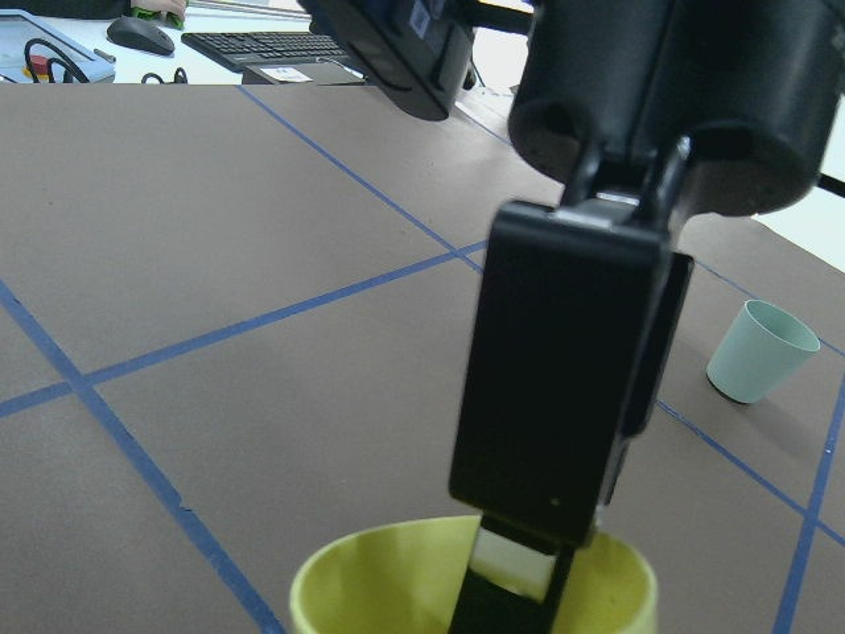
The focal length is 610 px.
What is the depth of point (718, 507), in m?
0.476
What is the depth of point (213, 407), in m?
0.382
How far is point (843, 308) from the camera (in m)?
0.950
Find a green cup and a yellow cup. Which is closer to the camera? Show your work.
Green cup: pixel (767, 342), depth ≈ 56.8 cm
Yellow cup: pixel (386, 580), depth ≈ 15.5 cm
Depths: 15.5 < 56.8
Answer: yellow cup
